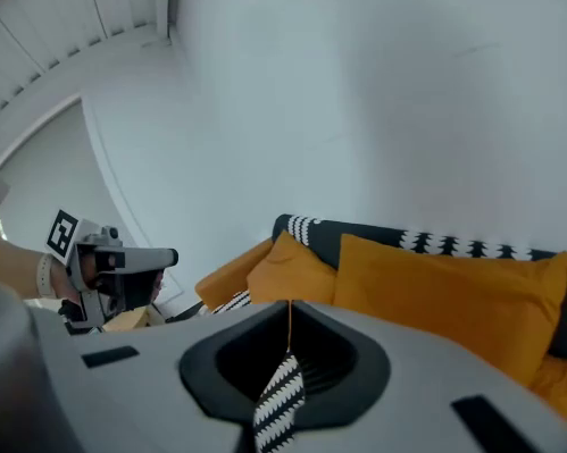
Compute the depth of the spot at pixel [263, 144] in camera coordinates. Measure in m.
Answer:
0.797 m.
what is distance between the spot at pixel [207, 253] and the spot at pixel [232, 152]
Measure in m.
Answer:
0.886 m.
How far does the camera sit from the spot at pixel [277, 111] (m)?
Answer:
0.585 m.
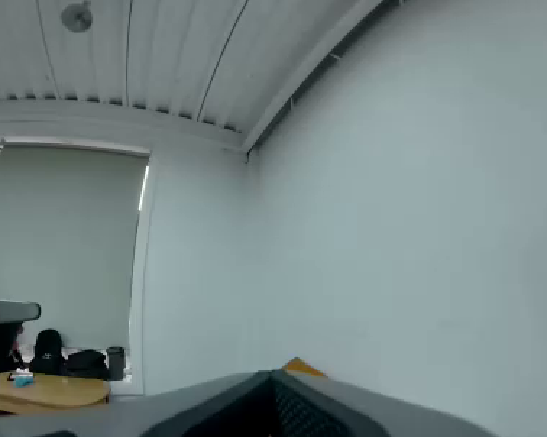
Compute the depth of the spot at pixel [77, 287] in camera coordinates. Measure in m.
Answer:
1.370 m.
what is distance between the spot at pixel [326, 96] and the spot at pixel [162, 75]
Measure in m.
Answer:
1.273 m.
How far does the camera sit from the spot at pixel [326, 96] (m)?
Answer:
1.418 m.
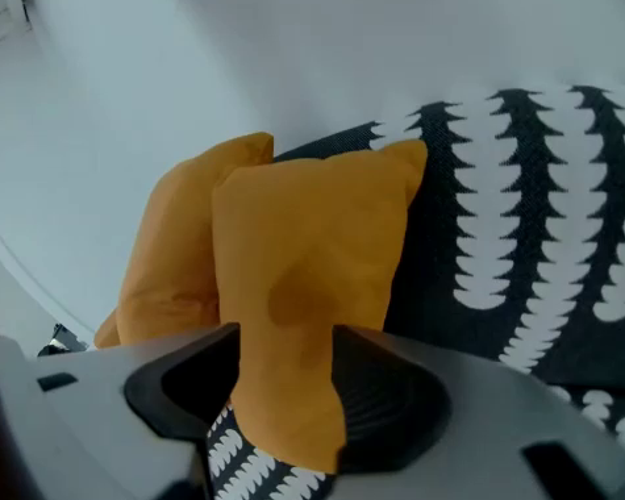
Compute the depth of the spot at pixel [367, 82] in camera coordinates. Measure in m.
Answer:
0.152 m.
what is distance between the spot at pixel [113, 249] and the spot at pixel [353, 104]
Measure in m.
Answer:
1.270 m.
How far does the camera sit from the spot at pixel [113, 249] (m)?
Answer:
0.767 m.
